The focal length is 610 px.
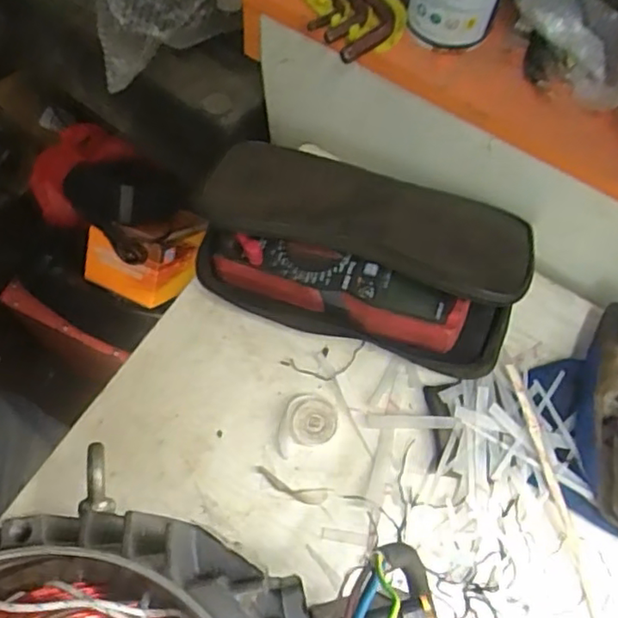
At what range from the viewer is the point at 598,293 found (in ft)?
1.64

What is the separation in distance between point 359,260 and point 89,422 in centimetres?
22.2

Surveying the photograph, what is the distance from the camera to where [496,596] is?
39.8 cm

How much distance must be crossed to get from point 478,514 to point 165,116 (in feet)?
1.54

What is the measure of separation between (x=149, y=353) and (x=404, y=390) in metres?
0.19

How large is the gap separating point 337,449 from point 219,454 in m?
0.08

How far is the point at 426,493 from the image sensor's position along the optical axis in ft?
1.38

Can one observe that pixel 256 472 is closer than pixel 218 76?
Yes

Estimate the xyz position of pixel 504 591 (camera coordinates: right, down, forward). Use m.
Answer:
(0.128, 0.185, 0.399)

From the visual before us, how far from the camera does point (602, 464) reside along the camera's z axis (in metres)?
0.41

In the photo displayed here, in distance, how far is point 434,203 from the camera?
0.47 meters

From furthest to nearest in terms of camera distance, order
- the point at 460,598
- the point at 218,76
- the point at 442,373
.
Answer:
the point at 218,76 > the point at 442,373 > the point at 460,598

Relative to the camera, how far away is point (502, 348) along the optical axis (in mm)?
458

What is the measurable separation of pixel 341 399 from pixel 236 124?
283mm

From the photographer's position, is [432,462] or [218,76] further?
[218,76]

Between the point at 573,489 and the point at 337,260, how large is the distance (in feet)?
0.74

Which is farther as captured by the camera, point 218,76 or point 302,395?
point 218,76

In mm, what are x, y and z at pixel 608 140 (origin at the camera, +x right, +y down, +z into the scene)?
(199, -112, 403)

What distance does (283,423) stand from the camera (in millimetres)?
434

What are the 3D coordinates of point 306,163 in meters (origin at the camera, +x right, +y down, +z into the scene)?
(-0.002, -0.113, 0.470)

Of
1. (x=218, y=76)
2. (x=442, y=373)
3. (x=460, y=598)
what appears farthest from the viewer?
(x=218, y=76)

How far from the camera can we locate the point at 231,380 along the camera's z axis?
1.474ft

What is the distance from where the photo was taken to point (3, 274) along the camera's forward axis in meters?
1.10
